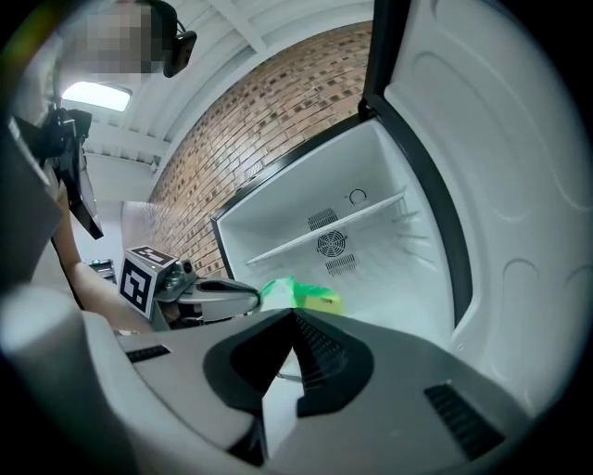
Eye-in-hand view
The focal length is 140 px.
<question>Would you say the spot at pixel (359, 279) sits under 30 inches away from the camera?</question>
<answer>yes</answer>
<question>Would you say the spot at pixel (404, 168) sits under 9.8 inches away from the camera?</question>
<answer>yes</answer>
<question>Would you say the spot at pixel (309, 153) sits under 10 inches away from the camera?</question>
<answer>yes</answer>
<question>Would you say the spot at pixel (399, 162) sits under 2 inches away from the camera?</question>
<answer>no</answer>
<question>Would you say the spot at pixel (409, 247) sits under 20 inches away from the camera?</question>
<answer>yes</answer>
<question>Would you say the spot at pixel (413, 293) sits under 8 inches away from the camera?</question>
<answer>no</answer>
